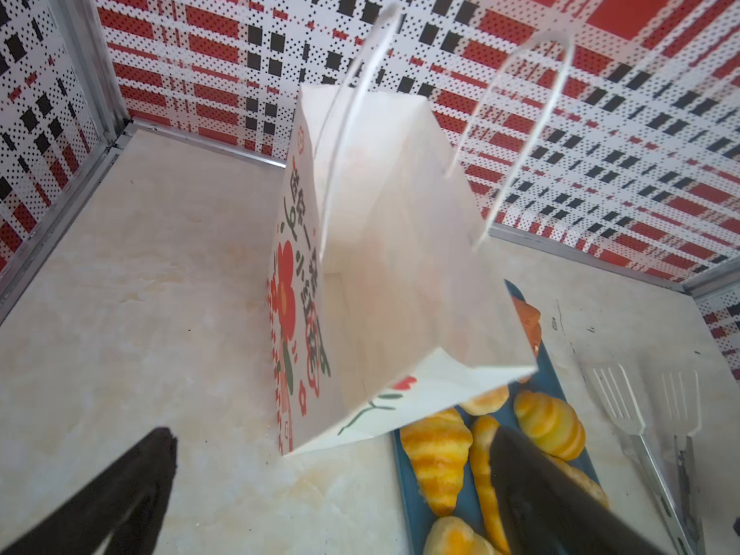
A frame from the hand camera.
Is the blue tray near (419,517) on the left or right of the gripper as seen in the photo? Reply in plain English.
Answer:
Aligning the TCP with the blue tray near (419,517) requires a shift to the right.
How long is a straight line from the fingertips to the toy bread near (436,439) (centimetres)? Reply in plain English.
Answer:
The toy bread near (436,439) lies roughly 30.8 cm from the fingertips.
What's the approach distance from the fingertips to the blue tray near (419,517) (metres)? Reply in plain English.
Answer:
Projected onto the approach axis, the distance from the fingertips to the blue tray near (419,517) comes to 0.137 m.
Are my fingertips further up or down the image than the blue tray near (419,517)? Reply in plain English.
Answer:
The fingertips are further up in the image.
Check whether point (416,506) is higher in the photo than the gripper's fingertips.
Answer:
No.
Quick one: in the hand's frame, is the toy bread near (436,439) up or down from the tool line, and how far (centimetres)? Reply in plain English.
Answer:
The gripper's vertical error to the toy bread near (436,439), expressed in its own frame, is 22.9 cm down.
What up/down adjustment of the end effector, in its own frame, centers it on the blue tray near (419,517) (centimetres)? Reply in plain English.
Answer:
The gripper's vertical error to the blue tray near (419,517), expressed in its own frame, is 30.2 cm down.
